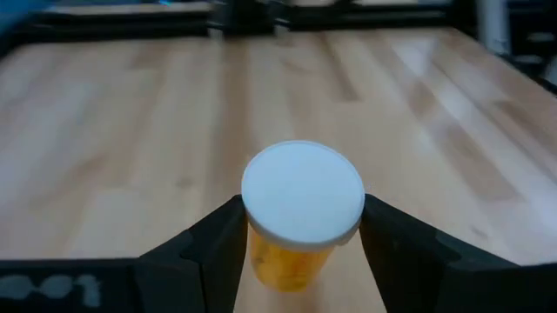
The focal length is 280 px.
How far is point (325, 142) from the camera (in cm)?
27.5
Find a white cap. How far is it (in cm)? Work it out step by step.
Location: (302, 186)
Edges: (242, 183), (362, 207)
Size in pixels = sqrt((362 - 242)^2 + (207 - 183)^2) = 122 px
Real size ≈ 4.2 cm
Depth = focal length * real size / size in pixels = 280 * 4.2 / 122 = 9.6 cm
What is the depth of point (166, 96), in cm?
33.6
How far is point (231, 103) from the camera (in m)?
0.324
